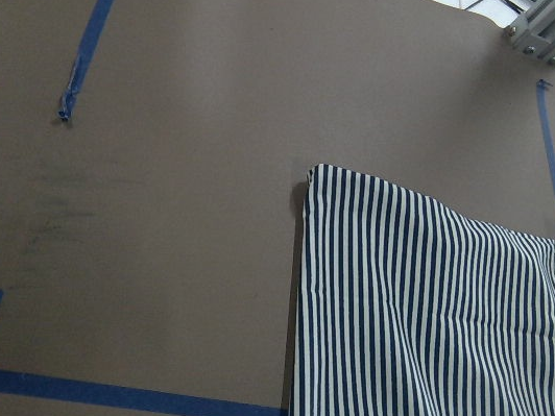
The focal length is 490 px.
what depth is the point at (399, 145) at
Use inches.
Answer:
About 15.1 inches.
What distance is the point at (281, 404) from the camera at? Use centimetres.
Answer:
The point at (281, 404) sits about 26.5 centimetres away.
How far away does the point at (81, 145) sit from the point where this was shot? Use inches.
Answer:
It's about 11.5 inches away.
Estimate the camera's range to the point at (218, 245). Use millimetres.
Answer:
About 294 millimetres.
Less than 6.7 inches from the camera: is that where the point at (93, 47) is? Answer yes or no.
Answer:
no
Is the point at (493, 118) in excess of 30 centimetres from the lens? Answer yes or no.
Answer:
yes
